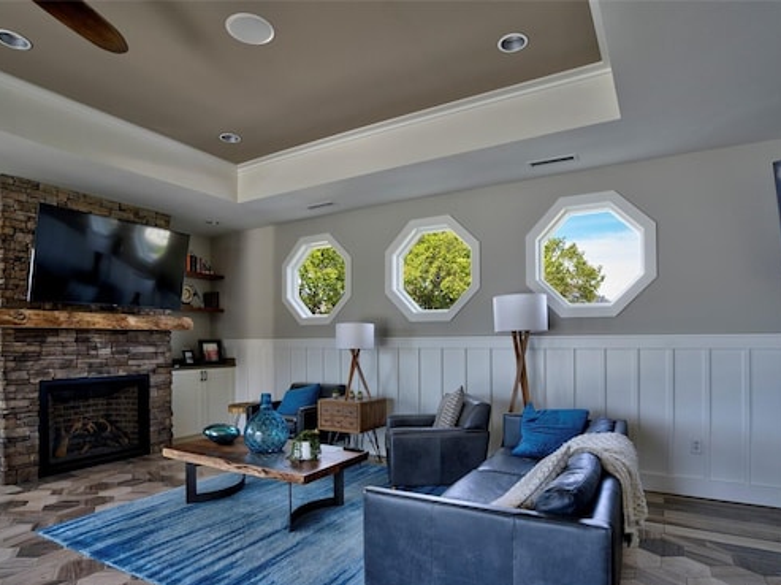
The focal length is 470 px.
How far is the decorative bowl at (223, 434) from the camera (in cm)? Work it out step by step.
Edges: (203, 429), (239, 436)
Physical span ~ 28.6 cm
Apparent span = sqrt((239 - 203)**2 + (436 - 429)**2) = 37 px
Distance from the camera = focal length * physical span / apparent span = 470 * 28.6 / 37 = 363.3 cm
